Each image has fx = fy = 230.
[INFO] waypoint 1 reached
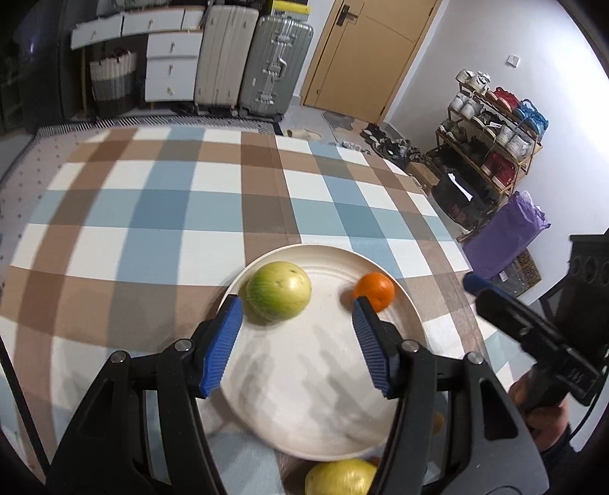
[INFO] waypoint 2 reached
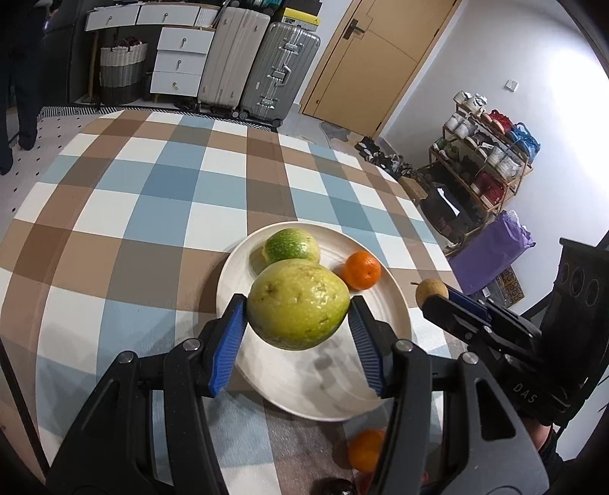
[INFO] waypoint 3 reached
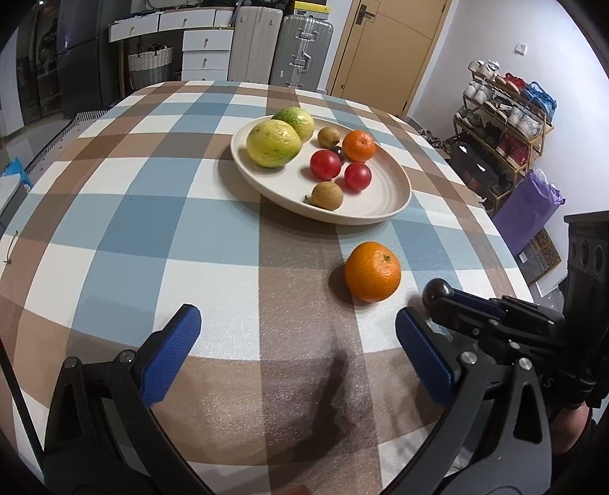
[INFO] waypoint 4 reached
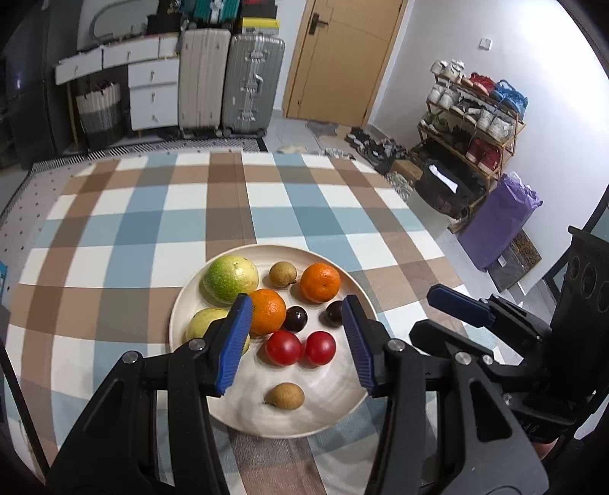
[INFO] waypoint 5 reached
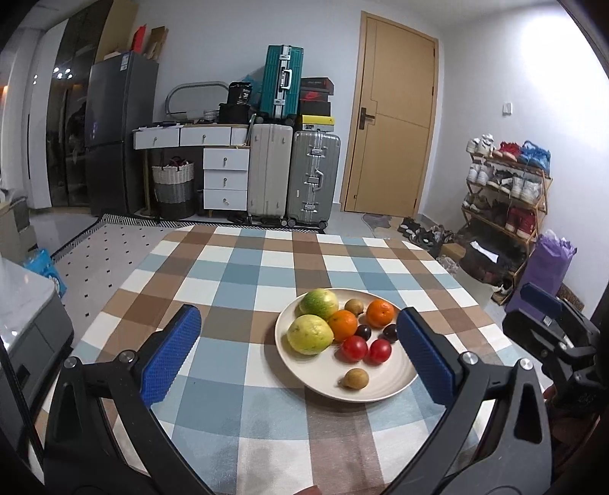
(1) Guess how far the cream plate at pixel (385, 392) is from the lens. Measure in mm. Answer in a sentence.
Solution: The cream plate at pixel (385, 392) sits 205 mm from the camera.
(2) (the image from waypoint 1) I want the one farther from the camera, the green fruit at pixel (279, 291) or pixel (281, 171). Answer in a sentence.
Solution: When the green fruit at pixel (279, 291) and pixel (281, 171) are compared by camera distance, the farther is pixel (281, 171).
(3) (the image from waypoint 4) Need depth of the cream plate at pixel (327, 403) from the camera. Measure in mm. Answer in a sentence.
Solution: The cream plate at pixel (327, 403) appears at a camera distance of 169 mm.
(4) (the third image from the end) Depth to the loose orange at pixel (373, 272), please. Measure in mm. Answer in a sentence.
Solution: The estimated depth of the loose orange at pixel (373, 272) from the camera is 140 mm.
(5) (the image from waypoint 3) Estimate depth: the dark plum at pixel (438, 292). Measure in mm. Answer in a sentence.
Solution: Measured from the camera, the dark plum at pixel (438, 292) is 148 mm away.
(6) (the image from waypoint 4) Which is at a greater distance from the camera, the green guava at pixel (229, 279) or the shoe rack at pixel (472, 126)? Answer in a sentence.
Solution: From the camera's viewpoint, the farther of the green guava at pixel (229, 279) and the shoe rack at pixel (472, 126) is the shoe rack.
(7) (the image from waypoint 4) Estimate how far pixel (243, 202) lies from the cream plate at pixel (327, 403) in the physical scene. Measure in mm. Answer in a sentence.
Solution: distance from the cream plate at pixel (327, 403) to pixel (243, 202) is roughly 286 mm
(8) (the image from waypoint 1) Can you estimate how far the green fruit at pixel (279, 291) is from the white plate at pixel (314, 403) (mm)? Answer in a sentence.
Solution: The actual distance between the white plate at pixel (314, 403) and the green fruit at pixel (279, 291) is close to 100 mm.
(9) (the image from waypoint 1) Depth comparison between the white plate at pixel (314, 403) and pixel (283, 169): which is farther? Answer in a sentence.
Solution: Ranking the white plate at pixel (314, 403) and pixel (283, 169) by depth, the farther comes out as pixel (283, 169).
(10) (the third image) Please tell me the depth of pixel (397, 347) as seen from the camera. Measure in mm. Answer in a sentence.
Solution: The camera depth at pixel (397, 347) is 140 mm.
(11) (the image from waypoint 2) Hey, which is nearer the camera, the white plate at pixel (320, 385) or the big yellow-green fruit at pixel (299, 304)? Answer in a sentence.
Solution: In the depth comparison of the white plate at pixel (320, 385) and the big yellow-green fruit at pixel (299, 304), the closer one is the big yellow-green fruit.
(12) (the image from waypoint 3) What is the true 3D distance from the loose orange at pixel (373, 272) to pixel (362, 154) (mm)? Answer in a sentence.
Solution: The real-world distance between the loose orange at pixel (373, 272) and pixel (362, 154) is approximately 179 mm.
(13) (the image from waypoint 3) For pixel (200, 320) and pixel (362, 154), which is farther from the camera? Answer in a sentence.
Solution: Comparing pixel (362, 154) and pixel (200, 320), the more distant object is pixel (362, 154).
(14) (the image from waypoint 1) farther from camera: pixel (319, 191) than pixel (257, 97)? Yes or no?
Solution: no
